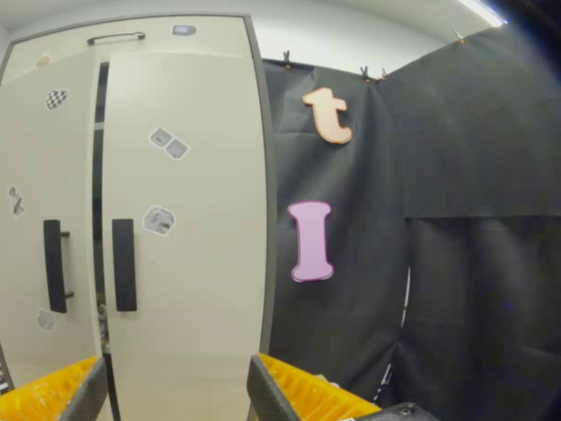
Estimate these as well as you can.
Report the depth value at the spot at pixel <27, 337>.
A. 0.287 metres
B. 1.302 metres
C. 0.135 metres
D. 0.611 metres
A.
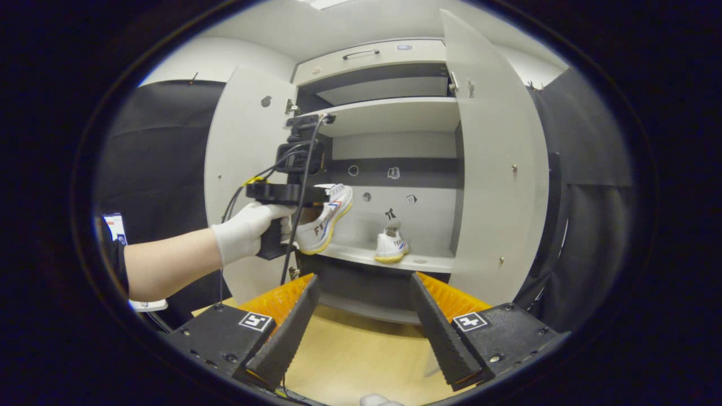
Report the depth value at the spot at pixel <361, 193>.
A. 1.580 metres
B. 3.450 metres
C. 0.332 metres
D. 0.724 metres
D.
